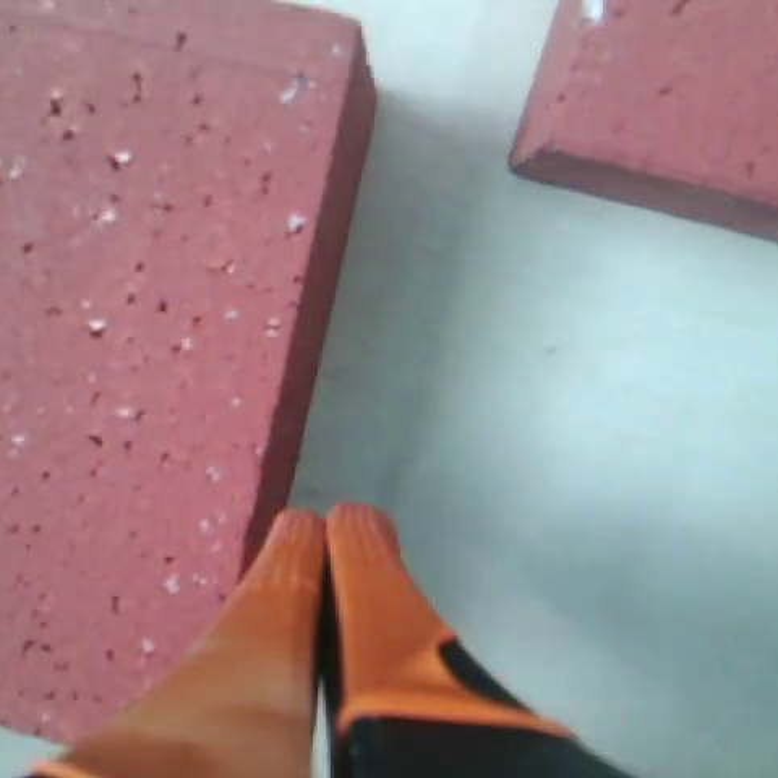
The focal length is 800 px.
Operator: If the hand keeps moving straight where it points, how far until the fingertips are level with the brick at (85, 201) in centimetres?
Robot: approximately 1.8 centimeters
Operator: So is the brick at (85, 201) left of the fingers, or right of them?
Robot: left
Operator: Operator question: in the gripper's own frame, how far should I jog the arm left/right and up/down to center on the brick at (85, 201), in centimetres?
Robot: left 3.6 centimeters, up 5.2 centimeters
